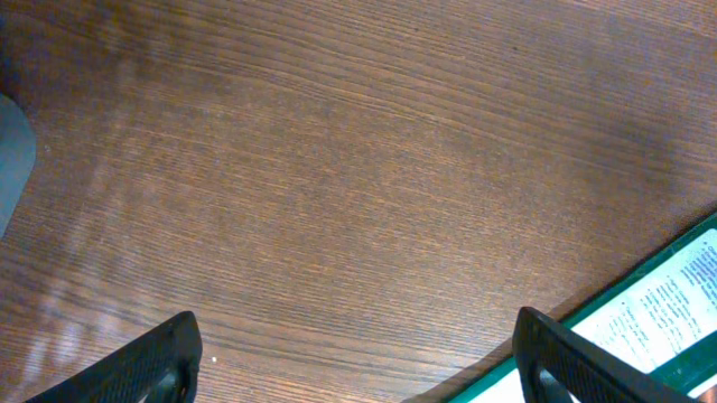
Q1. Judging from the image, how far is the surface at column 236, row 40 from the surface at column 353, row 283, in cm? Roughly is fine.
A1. 17 centimetres.

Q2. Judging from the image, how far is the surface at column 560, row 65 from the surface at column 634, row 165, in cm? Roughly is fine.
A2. 8 centimetres.

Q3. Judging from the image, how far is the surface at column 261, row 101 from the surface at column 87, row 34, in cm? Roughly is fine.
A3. 12 centimetres.

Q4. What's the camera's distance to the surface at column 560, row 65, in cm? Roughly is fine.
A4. 24 centimetres.

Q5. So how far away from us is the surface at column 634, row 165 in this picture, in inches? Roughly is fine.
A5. 10 inches.

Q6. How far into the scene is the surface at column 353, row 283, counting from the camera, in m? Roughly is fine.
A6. 0.23 metres.

